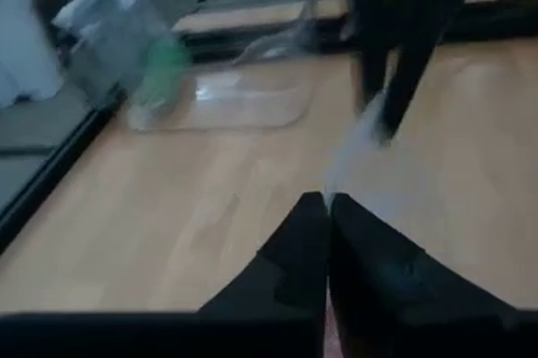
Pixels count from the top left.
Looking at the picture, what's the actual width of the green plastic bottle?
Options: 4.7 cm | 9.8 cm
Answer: 4.7 cm
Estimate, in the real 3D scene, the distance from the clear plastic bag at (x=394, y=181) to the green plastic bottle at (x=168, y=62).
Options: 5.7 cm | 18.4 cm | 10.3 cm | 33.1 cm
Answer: 33.1 cm
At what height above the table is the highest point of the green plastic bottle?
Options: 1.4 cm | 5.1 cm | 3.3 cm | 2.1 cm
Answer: 5.1 cm
